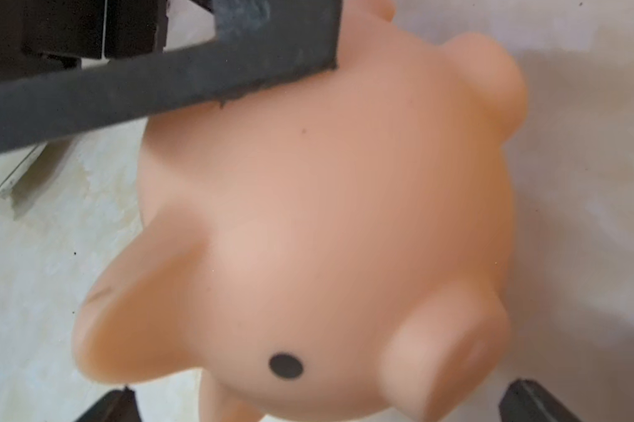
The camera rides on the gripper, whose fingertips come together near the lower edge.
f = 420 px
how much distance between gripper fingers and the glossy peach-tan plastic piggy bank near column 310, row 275 3.6 cm.
